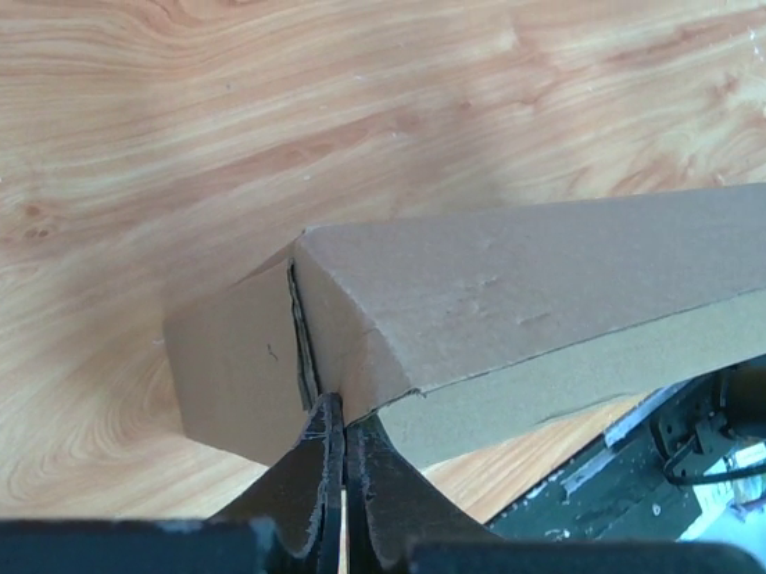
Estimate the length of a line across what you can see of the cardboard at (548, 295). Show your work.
Real size ~ 7.1 cm
Endpoints: (540, 205), (561, 416)
Apparent size = sqrt((561 - 540)**2 + (416 - 205)**2) = 212 px
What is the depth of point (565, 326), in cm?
13.2
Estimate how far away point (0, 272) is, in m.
0.276
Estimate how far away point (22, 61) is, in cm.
28.2
